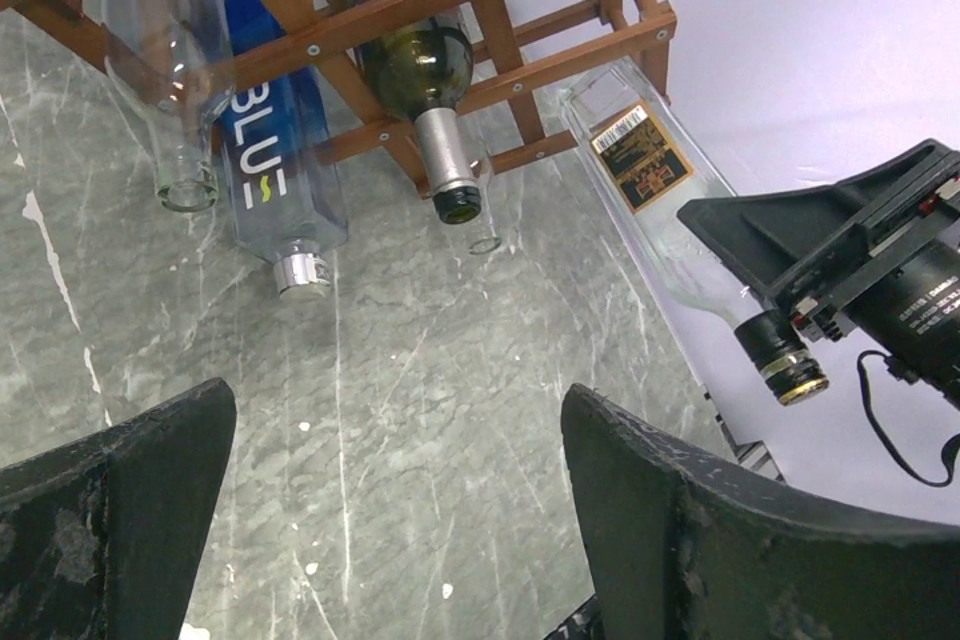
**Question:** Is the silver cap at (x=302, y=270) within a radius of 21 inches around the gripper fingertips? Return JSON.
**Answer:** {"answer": true}

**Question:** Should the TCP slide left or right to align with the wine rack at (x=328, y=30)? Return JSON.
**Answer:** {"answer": "left"}

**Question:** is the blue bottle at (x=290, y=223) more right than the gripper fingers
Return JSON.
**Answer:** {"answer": false}

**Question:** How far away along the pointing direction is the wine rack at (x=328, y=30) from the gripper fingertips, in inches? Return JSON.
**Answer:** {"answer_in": 10.2}

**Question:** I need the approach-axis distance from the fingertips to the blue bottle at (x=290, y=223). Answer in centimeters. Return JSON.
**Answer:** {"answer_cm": 19.2}

